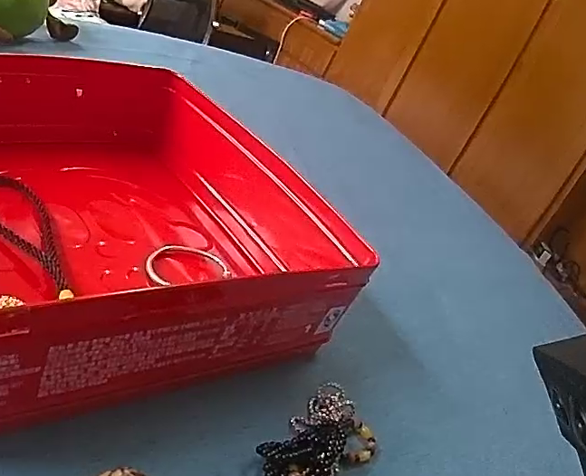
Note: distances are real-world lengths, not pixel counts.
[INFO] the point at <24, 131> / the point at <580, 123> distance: 1722 millimetres
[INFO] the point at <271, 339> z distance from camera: 270 millimetres
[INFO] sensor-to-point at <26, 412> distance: 180 millimetres
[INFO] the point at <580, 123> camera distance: 1613 millimetres
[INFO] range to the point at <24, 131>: 350 millimetres
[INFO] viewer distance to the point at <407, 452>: 299 millimetres
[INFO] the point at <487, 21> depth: 1805 millimetres
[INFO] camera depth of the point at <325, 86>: 965 millimetres
